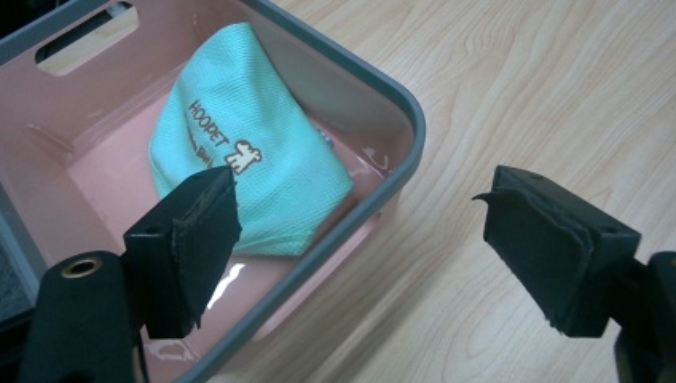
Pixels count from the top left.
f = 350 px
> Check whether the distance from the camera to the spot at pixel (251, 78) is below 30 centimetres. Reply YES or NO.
YES
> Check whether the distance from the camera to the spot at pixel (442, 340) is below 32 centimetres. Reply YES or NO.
YES
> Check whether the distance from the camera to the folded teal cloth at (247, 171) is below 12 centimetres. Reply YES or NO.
NO
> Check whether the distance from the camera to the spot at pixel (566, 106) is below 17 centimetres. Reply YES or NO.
NO
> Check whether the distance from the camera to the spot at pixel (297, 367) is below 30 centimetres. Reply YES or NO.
YES
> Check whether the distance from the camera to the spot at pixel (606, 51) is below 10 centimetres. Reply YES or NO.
NO
